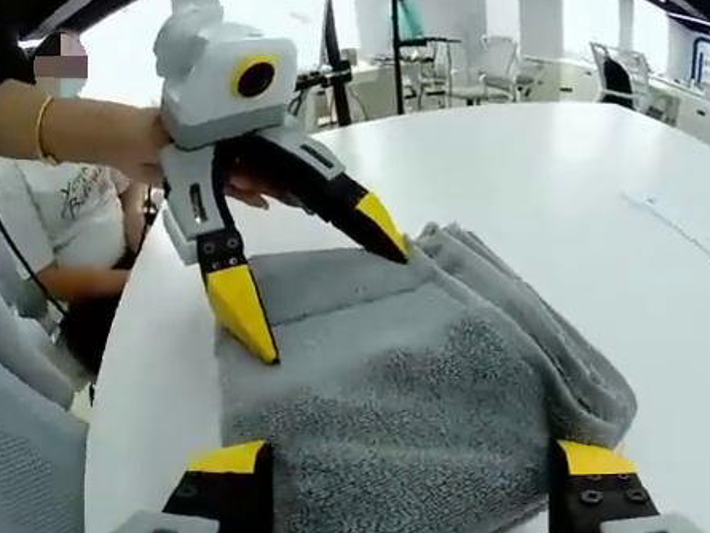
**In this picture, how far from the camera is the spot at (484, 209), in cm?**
29.9 cm

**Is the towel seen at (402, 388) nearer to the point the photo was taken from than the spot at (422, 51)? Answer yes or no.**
Yes

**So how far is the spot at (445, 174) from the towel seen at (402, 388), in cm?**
30.6 cm

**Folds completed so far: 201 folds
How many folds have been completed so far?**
201 folds

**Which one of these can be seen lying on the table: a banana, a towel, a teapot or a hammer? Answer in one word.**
Towel

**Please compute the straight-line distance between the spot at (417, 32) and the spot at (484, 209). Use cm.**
171.7 cm

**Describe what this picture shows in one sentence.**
A person's hand holds a gripper with yellow-tipped fingers over a folded grey towel on a white table, with another gripper's jaws at the bottom edge and office chairs in the background.

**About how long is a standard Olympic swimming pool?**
An Olympic swimming pool is 50 metres long.

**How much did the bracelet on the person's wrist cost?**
The photo can't show what the bracelet cost.

